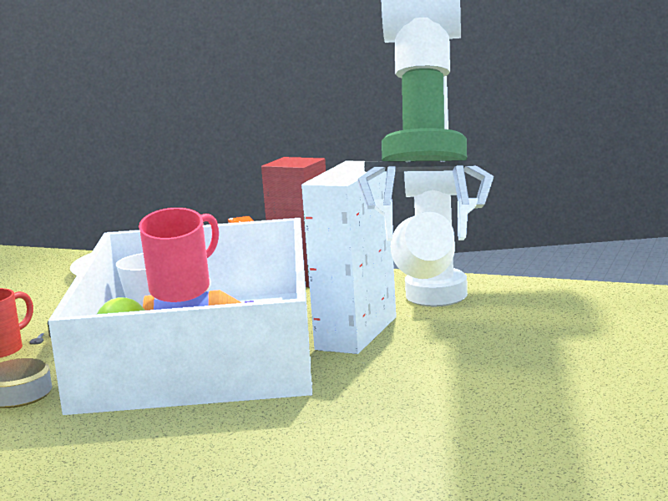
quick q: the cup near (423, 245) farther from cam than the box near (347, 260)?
no
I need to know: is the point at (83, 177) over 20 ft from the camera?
no
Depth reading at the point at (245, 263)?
5.3 ft
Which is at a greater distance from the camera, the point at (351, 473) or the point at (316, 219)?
the point at (316, 219)
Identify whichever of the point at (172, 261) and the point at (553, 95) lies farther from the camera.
the point at (553, 95)
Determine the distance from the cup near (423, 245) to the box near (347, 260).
1.2 ft
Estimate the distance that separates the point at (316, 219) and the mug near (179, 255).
0.6 ft
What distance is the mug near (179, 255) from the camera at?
4.4 ft
